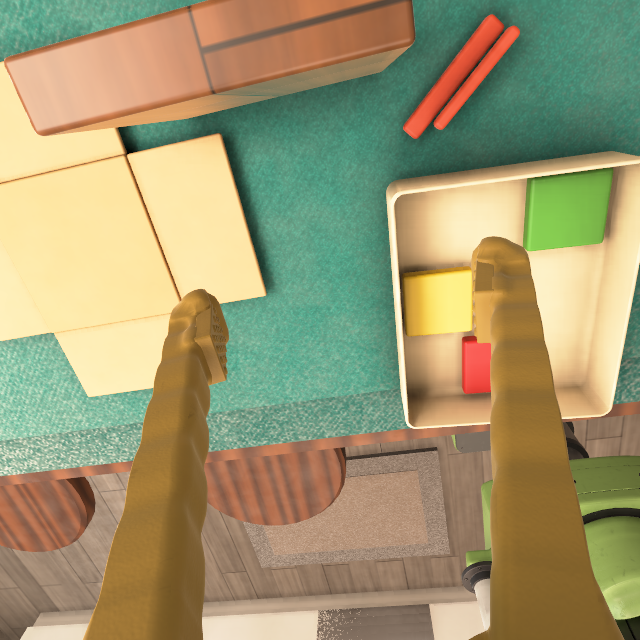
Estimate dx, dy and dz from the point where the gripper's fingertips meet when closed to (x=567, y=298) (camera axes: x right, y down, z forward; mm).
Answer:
(212, -8, 218)

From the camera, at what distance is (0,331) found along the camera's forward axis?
433 millimetres

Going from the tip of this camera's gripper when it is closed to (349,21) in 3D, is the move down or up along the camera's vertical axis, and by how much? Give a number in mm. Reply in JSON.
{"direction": "up", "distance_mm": 97}

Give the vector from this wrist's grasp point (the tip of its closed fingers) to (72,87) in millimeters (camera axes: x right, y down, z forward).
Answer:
(-108, -82, 1)

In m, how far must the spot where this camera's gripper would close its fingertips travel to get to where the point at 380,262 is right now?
0.225

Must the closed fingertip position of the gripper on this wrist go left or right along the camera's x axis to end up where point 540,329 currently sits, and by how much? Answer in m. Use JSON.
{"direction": "right", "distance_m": 0.045}

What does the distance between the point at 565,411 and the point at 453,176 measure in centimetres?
23.7

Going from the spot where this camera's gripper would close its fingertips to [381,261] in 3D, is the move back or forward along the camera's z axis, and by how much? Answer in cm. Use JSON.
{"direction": "forward", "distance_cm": 21.7}

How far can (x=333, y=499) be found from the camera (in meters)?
0.972

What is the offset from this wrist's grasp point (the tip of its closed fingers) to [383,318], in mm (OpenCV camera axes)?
(51, 9, 242)

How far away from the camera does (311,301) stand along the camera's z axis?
41.2cm

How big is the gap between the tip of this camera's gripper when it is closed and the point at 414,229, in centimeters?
22.1

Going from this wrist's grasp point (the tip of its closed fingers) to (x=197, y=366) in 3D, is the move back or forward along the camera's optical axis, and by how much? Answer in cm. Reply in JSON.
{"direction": "back", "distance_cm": 4.4}

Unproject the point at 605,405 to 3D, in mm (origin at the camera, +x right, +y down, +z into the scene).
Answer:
(255, 76, 390)

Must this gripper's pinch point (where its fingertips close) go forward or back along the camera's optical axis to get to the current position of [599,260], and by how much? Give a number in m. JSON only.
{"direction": "forward", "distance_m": 0.199}

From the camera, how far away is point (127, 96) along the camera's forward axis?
0.175 metres

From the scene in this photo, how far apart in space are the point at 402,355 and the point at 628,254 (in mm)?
188

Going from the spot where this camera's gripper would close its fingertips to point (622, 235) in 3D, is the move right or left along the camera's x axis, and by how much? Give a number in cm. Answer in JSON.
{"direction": "right", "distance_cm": 22.6}

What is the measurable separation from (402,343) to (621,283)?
17.8 centimetres

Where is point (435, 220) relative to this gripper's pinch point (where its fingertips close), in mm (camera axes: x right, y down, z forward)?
(88, -73, 194)
